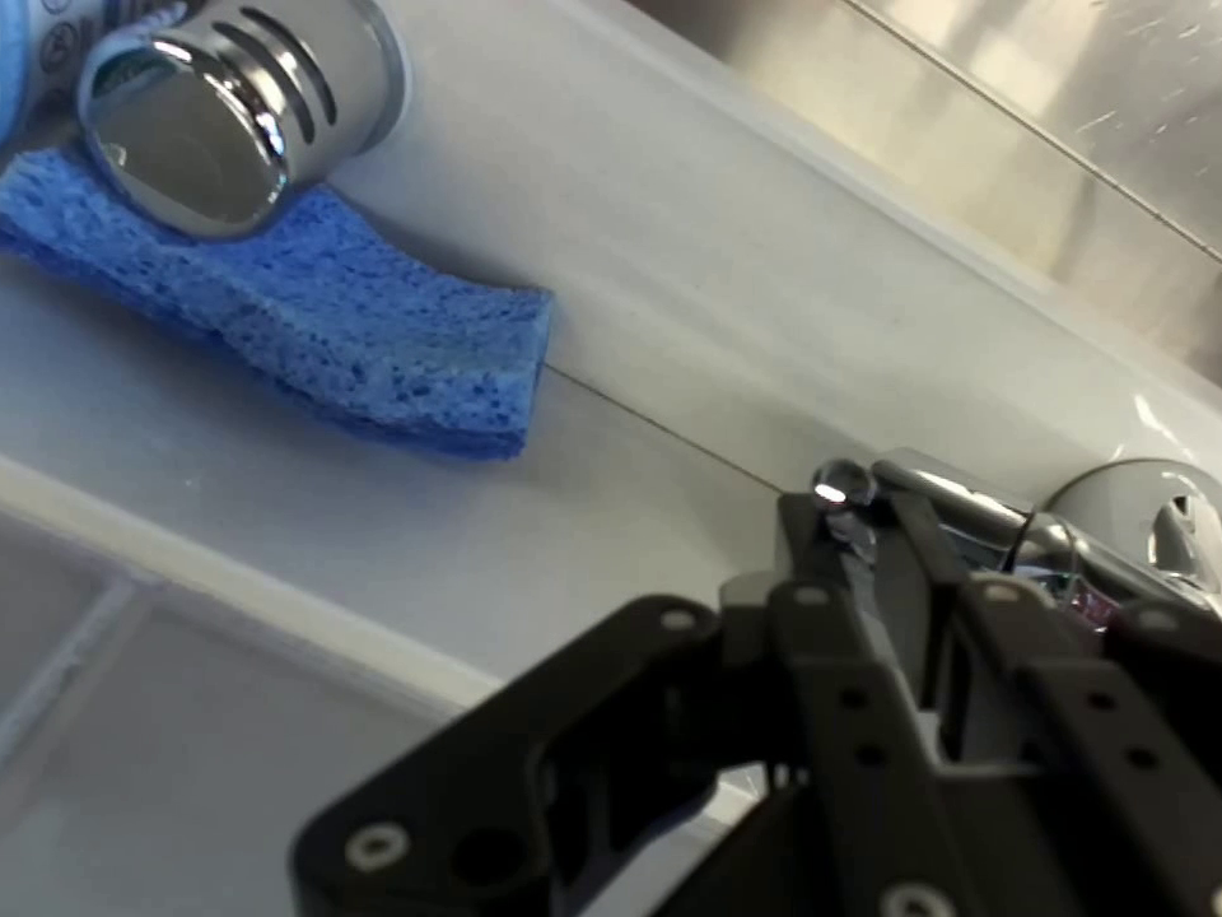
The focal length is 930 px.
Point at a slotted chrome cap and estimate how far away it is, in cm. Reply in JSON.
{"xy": [199, 127], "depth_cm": 17.6}
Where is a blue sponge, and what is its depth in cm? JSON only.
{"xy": [302, 319], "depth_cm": 19.7}
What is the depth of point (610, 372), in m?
0.266
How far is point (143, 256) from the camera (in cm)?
19.2
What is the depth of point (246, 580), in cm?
18.9
